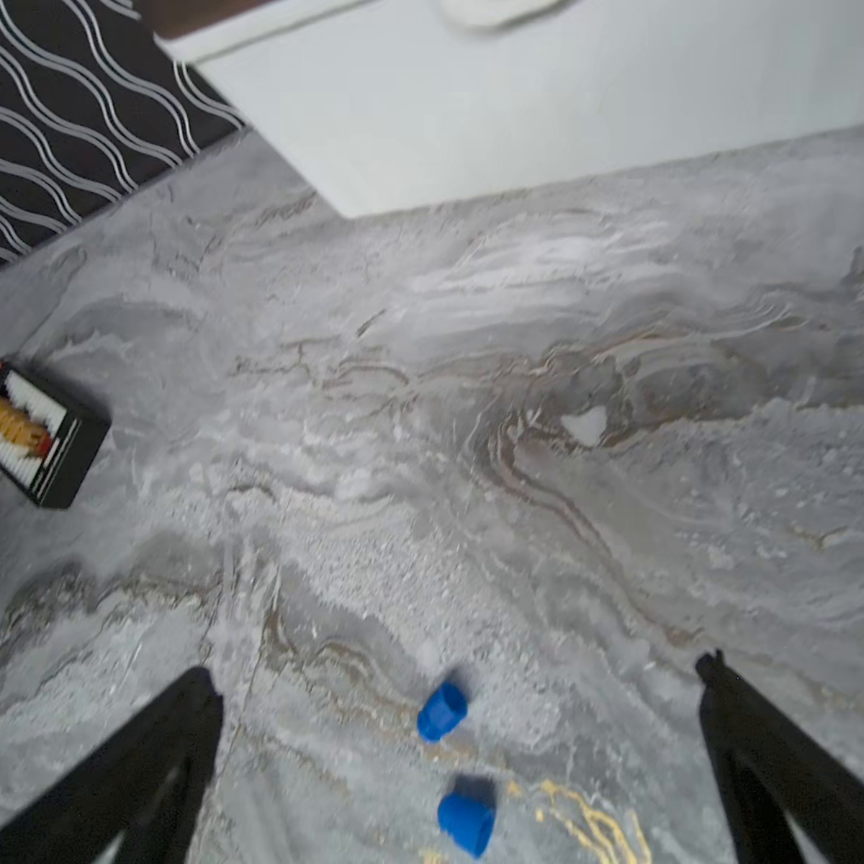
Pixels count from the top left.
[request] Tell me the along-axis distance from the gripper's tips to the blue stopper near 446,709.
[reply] 72 millimeters
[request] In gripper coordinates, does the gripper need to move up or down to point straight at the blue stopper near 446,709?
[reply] down
